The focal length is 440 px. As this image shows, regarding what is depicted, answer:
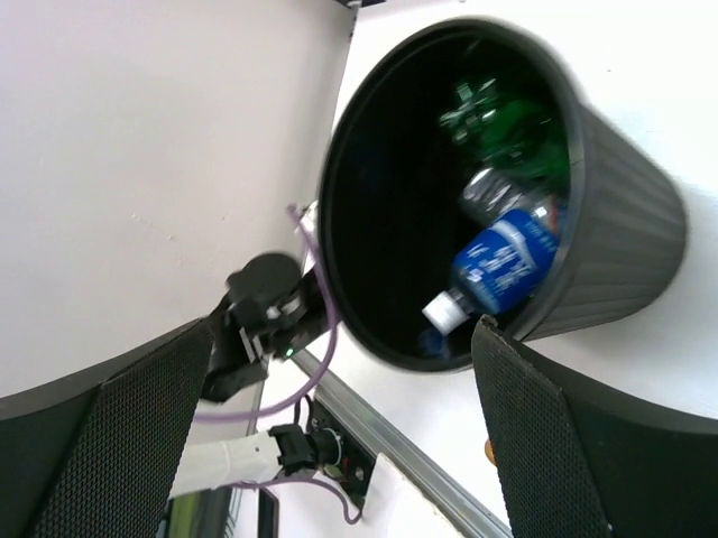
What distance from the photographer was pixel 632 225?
10.99 inches

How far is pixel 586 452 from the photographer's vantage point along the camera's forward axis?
7.3 cm

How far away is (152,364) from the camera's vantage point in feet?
0.355

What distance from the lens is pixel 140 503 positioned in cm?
10.3

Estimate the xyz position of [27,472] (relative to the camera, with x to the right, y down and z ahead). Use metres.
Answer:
(-0.052, 0.031, 0.068)

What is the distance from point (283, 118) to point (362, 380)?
526mm

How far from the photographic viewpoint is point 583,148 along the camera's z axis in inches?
8.11

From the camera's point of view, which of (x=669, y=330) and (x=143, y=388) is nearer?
(x=143, y=388)

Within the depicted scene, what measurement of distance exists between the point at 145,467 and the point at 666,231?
15.14 inches

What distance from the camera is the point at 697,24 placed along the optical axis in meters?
0.398

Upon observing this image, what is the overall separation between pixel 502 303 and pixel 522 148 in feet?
0.405

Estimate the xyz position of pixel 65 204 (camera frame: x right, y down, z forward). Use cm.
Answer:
(-47.1, -11.4, 69.7)

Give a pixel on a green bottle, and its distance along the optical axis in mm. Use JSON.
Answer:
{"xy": [505, 118], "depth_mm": 324}

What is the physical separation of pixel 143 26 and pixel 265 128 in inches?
9.97

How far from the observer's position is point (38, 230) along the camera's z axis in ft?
2.251

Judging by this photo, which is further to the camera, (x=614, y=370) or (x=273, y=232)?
(x=273, y=232)

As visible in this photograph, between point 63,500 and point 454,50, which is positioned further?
point 454,50

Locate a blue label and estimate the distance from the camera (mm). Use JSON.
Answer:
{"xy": [507, 261], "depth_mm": 339}

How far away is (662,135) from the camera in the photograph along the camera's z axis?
16.33 inches
